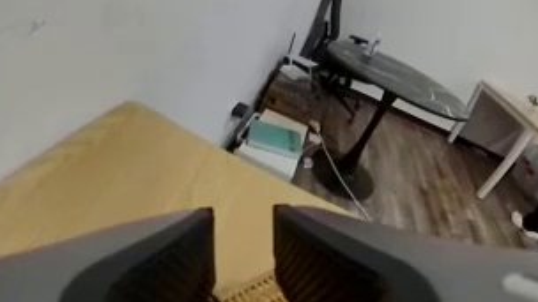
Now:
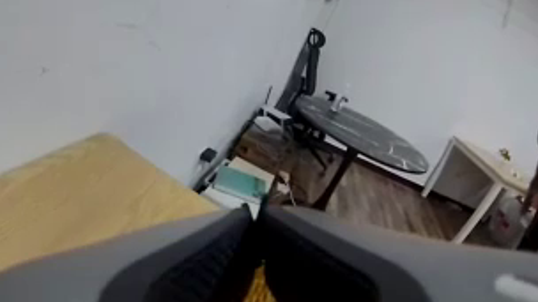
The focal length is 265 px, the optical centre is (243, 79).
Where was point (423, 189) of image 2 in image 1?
[450, 135]
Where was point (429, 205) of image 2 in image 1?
[456, 151]
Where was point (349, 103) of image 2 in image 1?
[380, 46]
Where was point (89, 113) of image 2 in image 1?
[109, 79]
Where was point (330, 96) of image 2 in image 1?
[355, 40]
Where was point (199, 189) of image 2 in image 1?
[231, 147]
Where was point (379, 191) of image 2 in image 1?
[407, 137]
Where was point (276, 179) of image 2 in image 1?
[309, 129]
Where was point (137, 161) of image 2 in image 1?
[178, 134]
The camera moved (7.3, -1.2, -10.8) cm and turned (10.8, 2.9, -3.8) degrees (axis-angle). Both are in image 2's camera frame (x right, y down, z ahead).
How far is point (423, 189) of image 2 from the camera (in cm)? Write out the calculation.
Match in image 1: (450, 135)
Lens distortion: too large to triangulate
Depth ≈ 248.1 cm
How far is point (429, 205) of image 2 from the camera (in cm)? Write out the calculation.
Match in image 1: (456, 151)
Lens distortion: too large to triangulate
Depth ≈ 230.8 cm
